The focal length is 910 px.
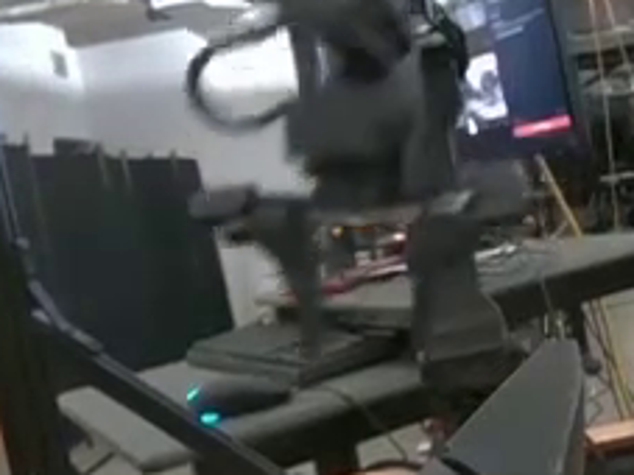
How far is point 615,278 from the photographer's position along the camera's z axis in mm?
1210

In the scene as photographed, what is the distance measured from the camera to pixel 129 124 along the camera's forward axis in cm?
525.7

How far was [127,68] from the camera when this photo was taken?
523.6 cm

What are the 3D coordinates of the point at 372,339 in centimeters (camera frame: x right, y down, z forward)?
(7.6, 13.2, 118.9)

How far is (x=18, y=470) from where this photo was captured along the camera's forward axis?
0.795 m

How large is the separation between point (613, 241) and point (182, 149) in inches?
163.97

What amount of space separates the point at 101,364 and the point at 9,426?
81mm

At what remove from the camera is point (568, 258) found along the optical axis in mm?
1280

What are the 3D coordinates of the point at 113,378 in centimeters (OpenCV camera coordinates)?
(-15.7, 11.4, 79.4)

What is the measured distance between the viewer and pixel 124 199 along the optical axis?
5074mm

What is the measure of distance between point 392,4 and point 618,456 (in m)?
0.500

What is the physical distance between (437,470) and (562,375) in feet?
0.078

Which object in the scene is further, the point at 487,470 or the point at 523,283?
the point at 523,283

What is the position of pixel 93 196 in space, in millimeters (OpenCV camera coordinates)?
(-1076, -207, 4947)

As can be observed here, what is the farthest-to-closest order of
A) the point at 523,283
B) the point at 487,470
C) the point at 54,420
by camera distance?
the point at 523,283, the point at 54,420, the point at 487,470

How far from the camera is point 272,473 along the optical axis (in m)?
0.791

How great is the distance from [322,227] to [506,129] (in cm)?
74.6

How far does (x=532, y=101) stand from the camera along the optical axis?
1.157 m

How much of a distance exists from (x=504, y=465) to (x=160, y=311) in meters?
5.048

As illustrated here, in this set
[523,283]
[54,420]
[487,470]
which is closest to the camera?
[487,470]

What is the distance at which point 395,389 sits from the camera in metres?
1.014
